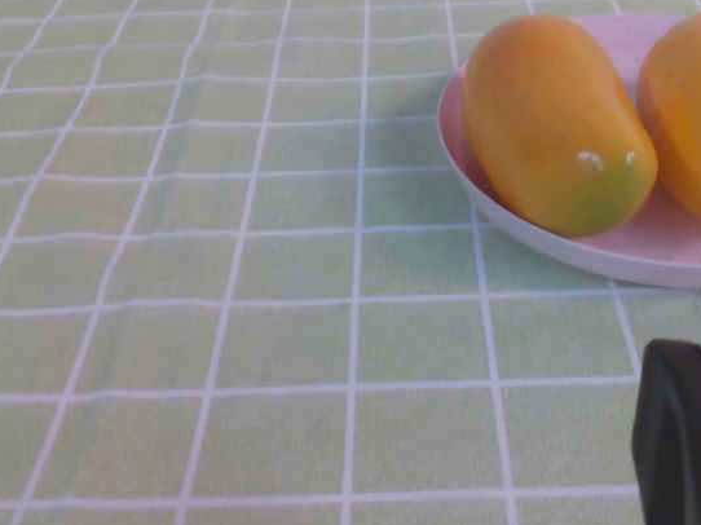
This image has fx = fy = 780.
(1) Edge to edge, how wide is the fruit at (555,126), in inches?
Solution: approx. 2.4 in
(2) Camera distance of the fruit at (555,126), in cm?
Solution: approx. 27.6 cm
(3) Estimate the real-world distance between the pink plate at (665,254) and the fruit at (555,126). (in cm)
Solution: approx. 6.9 cm
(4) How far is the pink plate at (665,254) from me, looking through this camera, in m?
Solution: approx. 0.299 m
